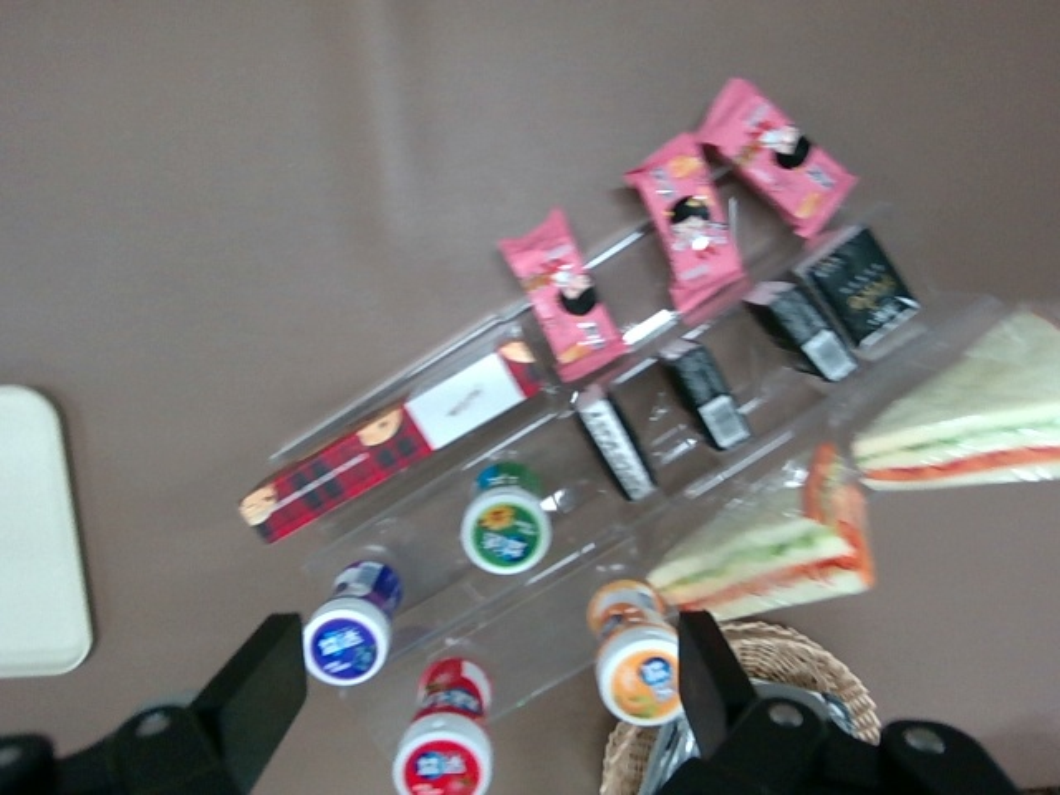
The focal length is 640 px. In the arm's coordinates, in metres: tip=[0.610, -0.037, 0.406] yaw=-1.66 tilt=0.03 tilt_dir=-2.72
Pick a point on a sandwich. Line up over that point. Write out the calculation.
Sandwich: at (785, 545)
Going straight down, the gripper lands at: (522, 388)
Offset right in the image ≈ 0.144 m
Offset up in the image ≈ -0.057 m
Image right, in the arm's axes = (cos(yaw), sin(yaw)) = (cos(-1.66), sin(-1.66)) = (-0.089, -0.996)
Image up, in the arm's axes = (-sin(yaw), cos(yaw)) = (0.996, -0.089)
Move = offset right × image right + offset up × image up = 0.144 × (-0.089, -0.996) + (-0.057) × (0.996, -0.089) = (-0.070, -0.138) m
Goal = tip + move = (0.610, -0.037) + (-0.070, -0.138) = (0.540, -0.175) m
Distance to move = √((-0.070)² + (-0.138)²) = 0.155 m
Lined up already (within 0.02 m)? 0.155 ≥ 0.02, so no
